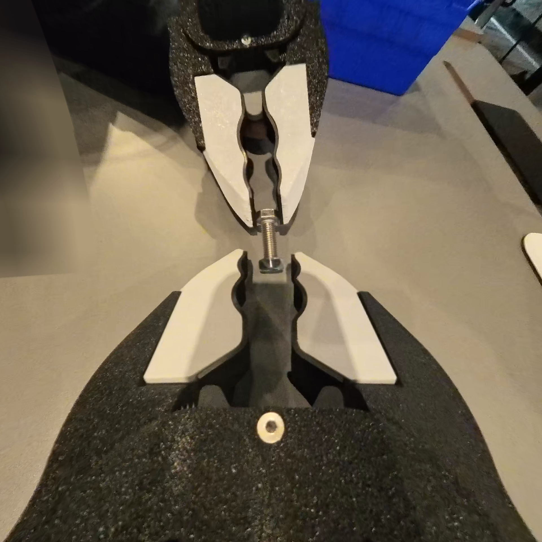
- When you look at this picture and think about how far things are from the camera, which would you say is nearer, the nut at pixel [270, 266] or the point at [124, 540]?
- Of the nut at pixel [270, 266] and the point at [124, 540], the one in front from the camera's view is the point at [124, 540].
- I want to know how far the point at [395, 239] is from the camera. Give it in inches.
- The point at [395, 239] lies at roughly 8in from the camera.
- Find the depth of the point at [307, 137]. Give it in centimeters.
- The point at [307, 137] appears at a camera distance of 14cm.
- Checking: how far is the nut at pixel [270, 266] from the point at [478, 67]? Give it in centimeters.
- The real-world distance between the nut at pixel [270, 266] and the point at [478, 67] is approximately 66cm.
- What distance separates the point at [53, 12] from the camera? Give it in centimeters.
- The distance between the lens and the point at [53, 12] is 18cm.
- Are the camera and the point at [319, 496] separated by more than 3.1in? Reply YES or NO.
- NO
